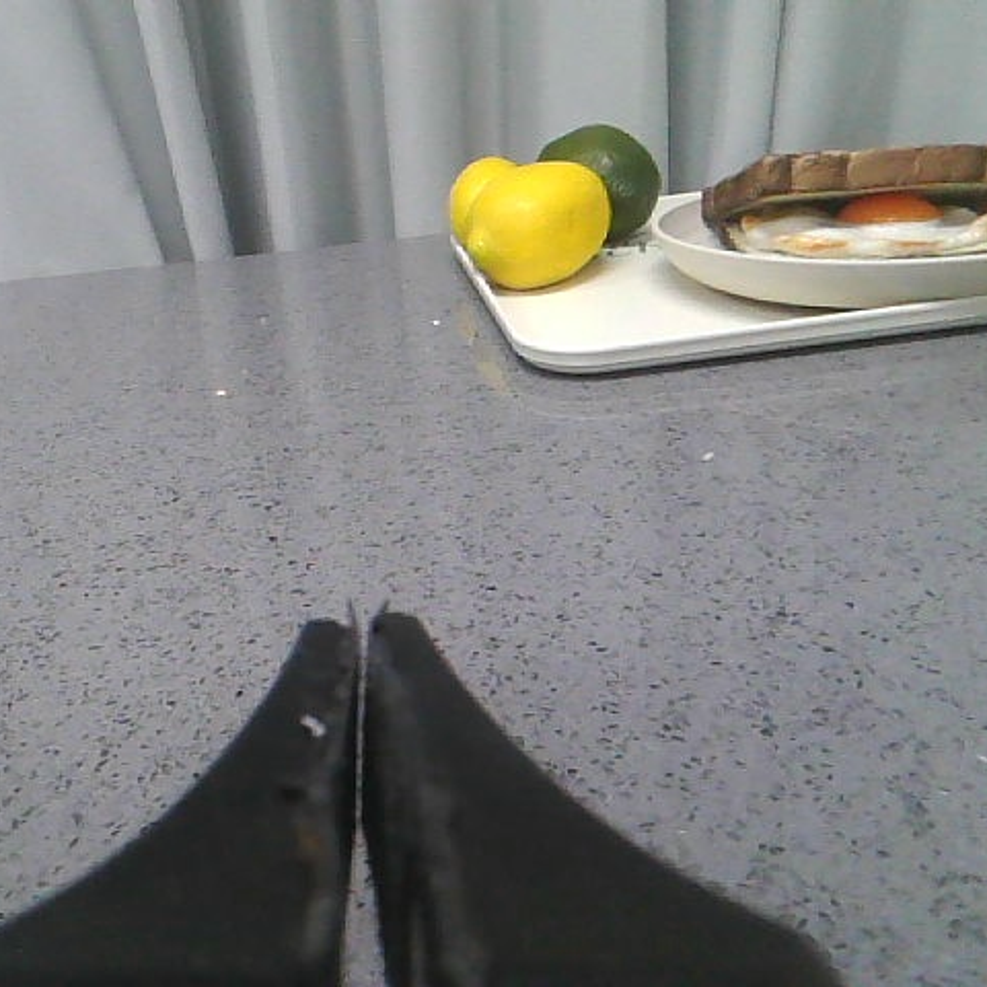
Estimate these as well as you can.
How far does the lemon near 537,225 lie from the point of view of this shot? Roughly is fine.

51 centimeters

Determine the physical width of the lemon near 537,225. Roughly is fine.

7 centimeters

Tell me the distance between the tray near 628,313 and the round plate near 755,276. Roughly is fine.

6 centimeters

